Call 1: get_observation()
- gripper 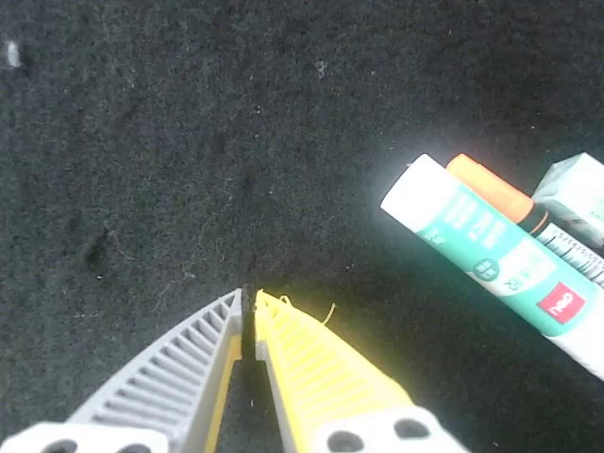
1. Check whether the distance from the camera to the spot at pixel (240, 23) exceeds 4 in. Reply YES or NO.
YES
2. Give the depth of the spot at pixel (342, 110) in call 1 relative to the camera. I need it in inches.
5.6 in
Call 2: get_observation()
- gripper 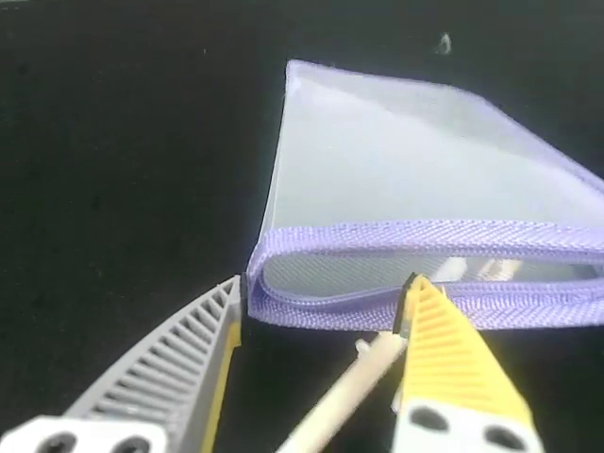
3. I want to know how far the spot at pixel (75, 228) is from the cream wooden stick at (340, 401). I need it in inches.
6.7 in
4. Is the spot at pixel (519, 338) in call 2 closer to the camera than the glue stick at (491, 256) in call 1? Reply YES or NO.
NO
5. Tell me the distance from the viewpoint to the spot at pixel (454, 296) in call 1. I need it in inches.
5.4 in
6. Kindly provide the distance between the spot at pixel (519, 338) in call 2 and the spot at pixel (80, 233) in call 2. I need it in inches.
9.5 in
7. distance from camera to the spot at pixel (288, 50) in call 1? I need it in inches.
5.7 in
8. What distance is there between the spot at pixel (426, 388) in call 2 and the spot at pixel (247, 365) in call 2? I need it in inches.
5.2 in
